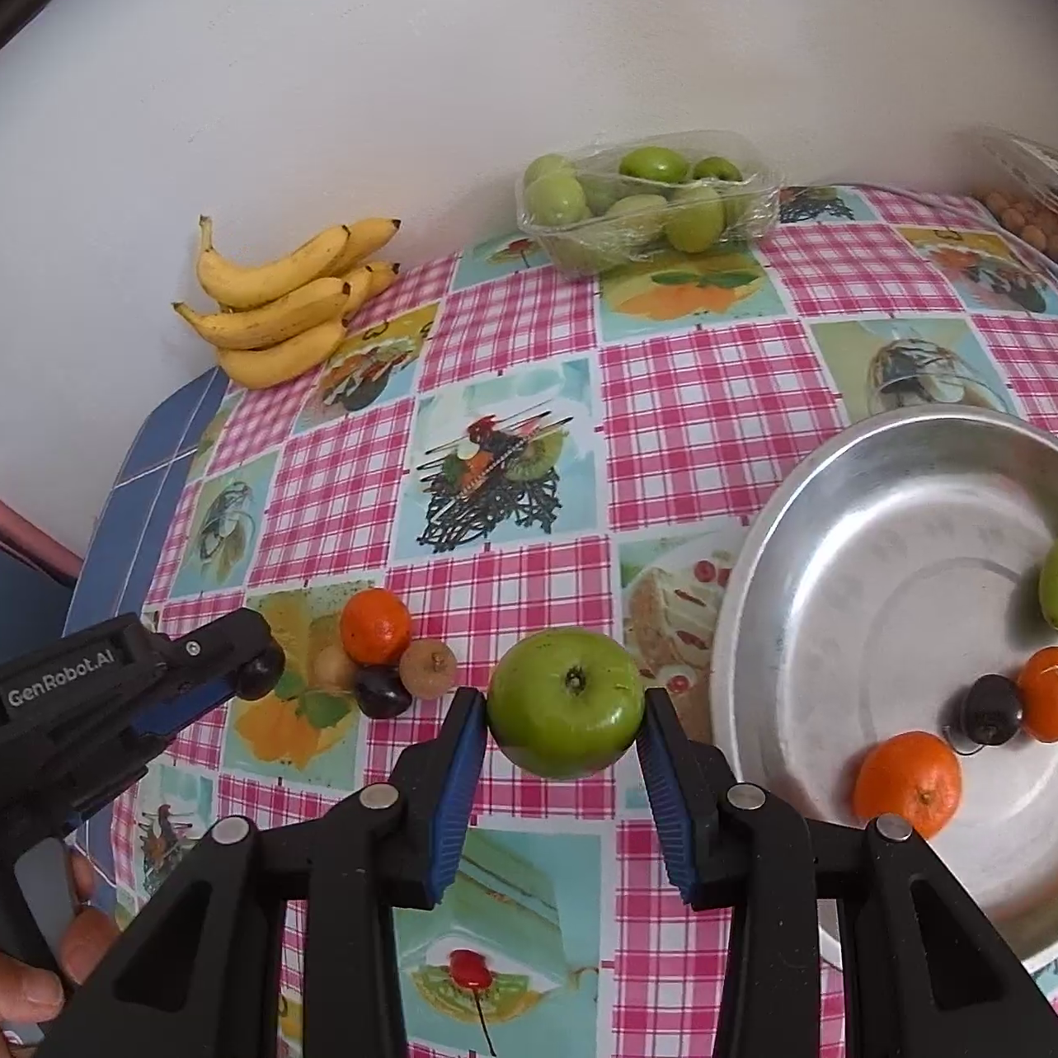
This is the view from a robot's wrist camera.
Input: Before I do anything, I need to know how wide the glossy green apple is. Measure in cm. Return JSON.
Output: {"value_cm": 3.3}
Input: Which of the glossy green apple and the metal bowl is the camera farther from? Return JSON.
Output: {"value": "metal bowl"}
